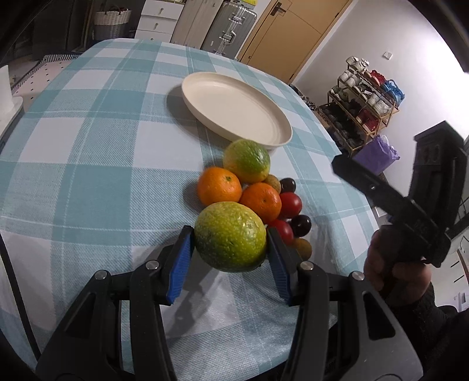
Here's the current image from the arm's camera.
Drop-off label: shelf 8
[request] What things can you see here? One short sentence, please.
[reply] There is a round plate, a pile of assorted fruit, a checked tablecloth, a black gripper and a shoe rack.
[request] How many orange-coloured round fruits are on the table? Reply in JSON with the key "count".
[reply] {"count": 2}
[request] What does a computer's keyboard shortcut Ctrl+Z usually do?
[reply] Undoes the last action
[request] Ranking the teal-checked tablecloth located at (88,164) and the empty cream round plate located at (234,108) by distance from the camera, which comes out farther?
[reply] That would be the empty cream round plate.
[request] How much is the width of the large round green-yellow citrus fruit located at (231,236)? Roughly is fine.
[reply] About 45 millimetres across.
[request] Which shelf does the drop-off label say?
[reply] Shelf 8
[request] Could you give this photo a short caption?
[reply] Gripper holding fruit above a table
